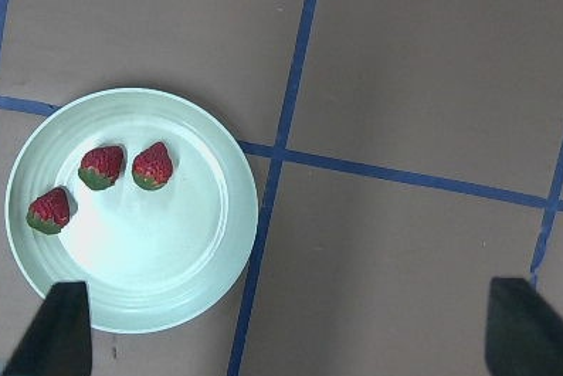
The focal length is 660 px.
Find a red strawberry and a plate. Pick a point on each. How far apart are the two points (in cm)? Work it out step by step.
Red strawberry: pixel (151, 170), depth ≈ 51.3 cm
Plate: pixel (158, 256), depth ≈ 54.8 cm
Gap in the image plane ≈ 7.2 cm
Depth gap = 54.8 − 51.3 = 3.5 cm
Total distance = √(gap in the image plane² + depth gap²) = √(7.2² + 3.5²) = 8.0 cm
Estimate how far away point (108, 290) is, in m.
0.545
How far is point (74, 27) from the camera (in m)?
0.530
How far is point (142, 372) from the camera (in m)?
0.566
